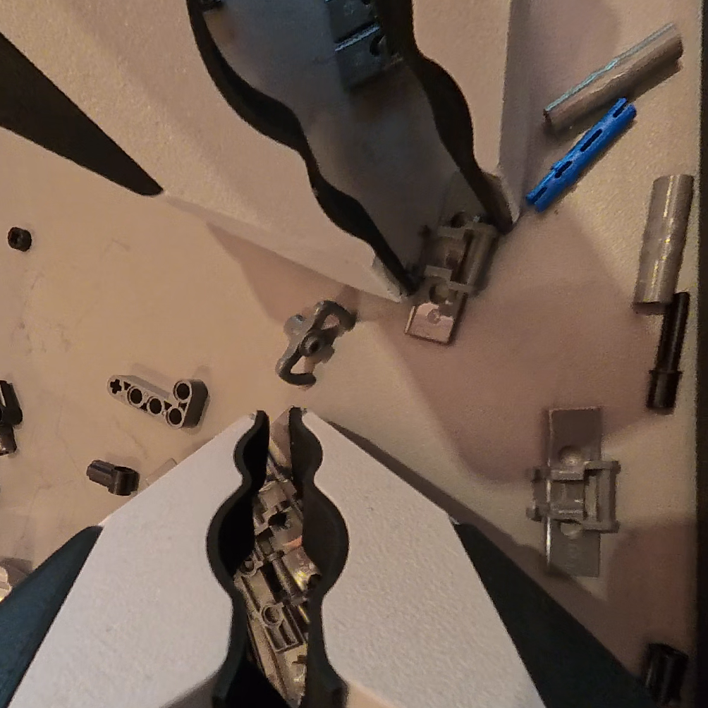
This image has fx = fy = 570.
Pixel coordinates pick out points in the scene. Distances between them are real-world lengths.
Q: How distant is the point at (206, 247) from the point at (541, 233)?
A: 9.1 centimeters.
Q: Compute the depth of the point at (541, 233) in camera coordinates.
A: 14.3 centimeters.
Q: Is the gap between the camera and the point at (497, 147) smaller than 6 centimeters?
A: Nope.
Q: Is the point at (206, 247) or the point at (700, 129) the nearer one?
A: The point at (700, 129).
